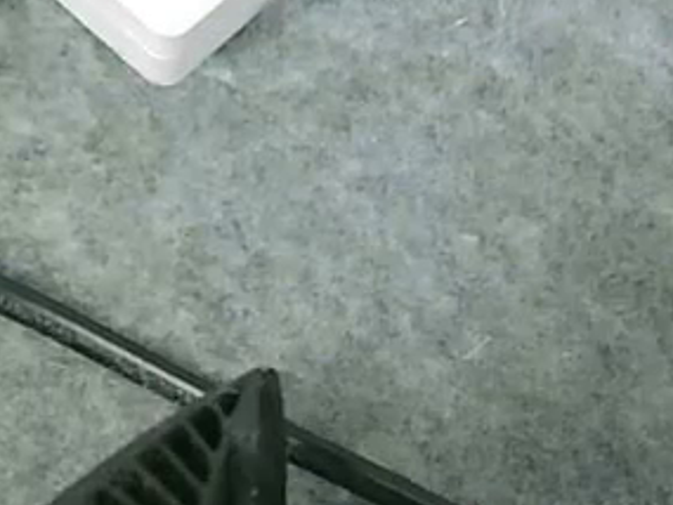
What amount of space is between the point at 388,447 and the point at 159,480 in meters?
0.061

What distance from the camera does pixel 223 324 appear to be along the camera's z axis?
166mm

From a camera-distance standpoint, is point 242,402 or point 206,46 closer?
point 242,402

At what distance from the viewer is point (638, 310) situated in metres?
0.180

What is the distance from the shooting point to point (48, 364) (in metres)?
0.160

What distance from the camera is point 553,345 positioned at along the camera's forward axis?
0.574 ft

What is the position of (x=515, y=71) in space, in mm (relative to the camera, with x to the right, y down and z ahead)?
(32, -33, 190)

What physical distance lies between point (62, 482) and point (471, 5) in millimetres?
108

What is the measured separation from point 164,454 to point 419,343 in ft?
0.225

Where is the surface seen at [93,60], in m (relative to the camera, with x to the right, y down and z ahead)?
(-0.040, -0.032, 0.176)

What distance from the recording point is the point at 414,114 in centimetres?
18.4

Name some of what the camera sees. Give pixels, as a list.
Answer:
- black cable (310, 461)

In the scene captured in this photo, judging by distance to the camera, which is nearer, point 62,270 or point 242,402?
point 242,402

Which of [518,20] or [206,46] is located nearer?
[206,46]

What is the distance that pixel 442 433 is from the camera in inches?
6.58

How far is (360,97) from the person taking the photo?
0.183 meters

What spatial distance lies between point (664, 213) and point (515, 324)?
0.036 metres

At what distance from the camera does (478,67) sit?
18.9cm
